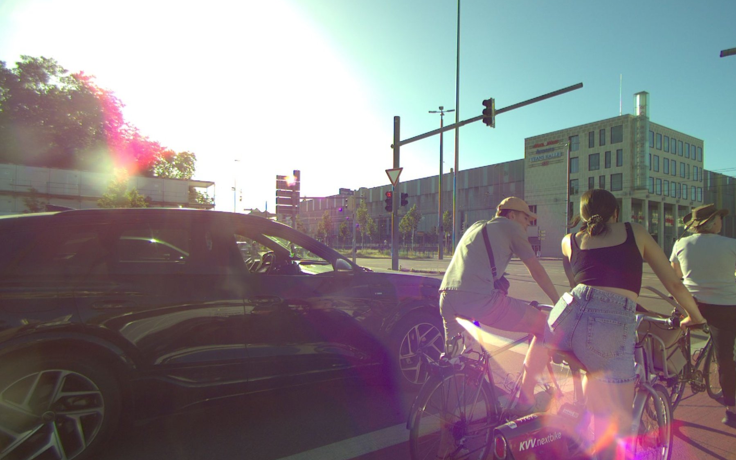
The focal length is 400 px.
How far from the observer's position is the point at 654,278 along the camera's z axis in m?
1.88

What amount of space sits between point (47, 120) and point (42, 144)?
3.25 metres

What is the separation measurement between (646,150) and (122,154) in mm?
75073

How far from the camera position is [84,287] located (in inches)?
99.0

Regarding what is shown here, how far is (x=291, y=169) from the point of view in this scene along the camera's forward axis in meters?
33.5

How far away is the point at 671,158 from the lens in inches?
2660

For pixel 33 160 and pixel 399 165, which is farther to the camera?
pixel 33 160

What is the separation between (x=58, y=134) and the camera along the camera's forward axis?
52.2 meters

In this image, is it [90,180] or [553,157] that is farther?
[553,157]

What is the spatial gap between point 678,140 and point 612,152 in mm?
18583

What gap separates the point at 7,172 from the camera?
38429mm

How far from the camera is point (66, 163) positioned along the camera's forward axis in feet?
159

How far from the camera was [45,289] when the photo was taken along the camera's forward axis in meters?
2.44

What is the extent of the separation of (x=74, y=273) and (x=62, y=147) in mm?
55283

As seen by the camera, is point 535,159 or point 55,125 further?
point 535,159

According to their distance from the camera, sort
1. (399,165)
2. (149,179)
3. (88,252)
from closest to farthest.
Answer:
(88,252) → (399,165) → (149,179)

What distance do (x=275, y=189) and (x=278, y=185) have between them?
0.38 meters

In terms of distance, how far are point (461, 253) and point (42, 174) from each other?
162 ft

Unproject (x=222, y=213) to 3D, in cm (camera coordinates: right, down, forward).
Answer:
(-120, -13, 335)

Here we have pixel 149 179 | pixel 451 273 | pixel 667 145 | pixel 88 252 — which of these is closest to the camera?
pixel 451 273

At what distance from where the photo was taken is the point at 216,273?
323 centimetres

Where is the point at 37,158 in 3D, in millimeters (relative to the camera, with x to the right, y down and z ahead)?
(-37086, -7648, 46215)

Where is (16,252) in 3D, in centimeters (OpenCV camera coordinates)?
(-228, 14, 266)
